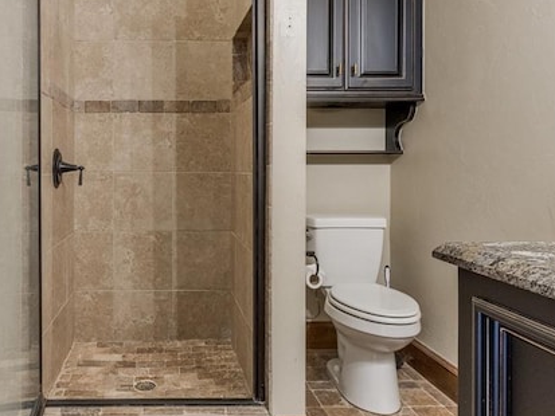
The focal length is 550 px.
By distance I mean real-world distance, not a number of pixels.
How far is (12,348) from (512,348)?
1.26m

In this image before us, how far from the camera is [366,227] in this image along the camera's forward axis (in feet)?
9.16

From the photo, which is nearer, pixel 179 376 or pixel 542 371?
pixel 542 371

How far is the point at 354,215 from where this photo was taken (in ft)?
9.81

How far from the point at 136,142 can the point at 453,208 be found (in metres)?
1.58

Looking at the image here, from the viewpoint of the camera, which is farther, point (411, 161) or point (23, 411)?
point (411, 161)

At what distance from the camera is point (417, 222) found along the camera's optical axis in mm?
2828

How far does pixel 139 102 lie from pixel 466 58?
1.59 m

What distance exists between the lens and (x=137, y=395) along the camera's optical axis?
211 cm

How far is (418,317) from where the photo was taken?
7.45 ft

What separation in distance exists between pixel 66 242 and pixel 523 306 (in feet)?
7.07

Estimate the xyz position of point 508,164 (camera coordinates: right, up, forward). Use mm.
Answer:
(871, 170, 2146)

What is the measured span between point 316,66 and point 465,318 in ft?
6.10

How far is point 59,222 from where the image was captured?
2294 millimetres

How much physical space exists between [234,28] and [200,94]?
0.38m

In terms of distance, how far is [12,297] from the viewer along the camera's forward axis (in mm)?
1498

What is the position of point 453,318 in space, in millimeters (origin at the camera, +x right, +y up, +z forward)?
(766, -481, 2521)

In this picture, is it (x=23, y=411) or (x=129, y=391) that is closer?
(x=23, y=411)

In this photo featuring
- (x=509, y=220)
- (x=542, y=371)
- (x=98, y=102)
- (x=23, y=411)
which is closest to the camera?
(x=542, y=371)

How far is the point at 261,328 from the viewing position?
201 centimetres

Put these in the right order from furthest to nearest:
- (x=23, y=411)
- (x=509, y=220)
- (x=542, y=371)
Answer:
(x=509, y=220) → (x=23, y=411) → (x=542, y=371)

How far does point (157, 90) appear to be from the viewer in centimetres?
278

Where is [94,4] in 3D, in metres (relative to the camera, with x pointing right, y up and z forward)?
(-0.94, 1.05, 2.68)
